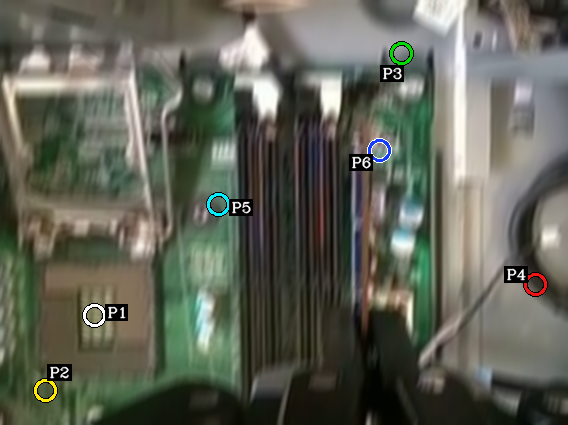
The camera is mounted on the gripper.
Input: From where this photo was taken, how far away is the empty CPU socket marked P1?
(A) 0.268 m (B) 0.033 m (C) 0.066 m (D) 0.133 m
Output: A
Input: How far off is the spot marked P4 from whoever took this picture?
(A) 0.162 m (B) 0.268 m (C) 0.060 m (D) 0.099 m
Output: B
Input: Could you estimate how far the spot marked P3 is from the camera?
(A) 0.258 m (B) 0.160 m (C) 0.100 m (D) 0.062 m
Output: A
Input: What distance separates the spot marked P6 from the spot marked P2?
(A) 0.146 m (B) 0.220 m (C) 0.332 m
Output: A
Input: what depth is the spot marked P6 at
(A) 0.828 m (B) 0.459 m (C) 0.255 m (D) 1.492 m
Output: C
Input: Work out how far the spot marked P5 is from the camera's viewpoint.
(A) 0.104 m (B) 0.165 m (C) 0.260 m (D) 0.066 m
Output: C
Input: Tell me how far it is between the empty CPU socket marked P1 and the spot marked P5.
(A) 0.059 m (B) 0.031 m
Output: A
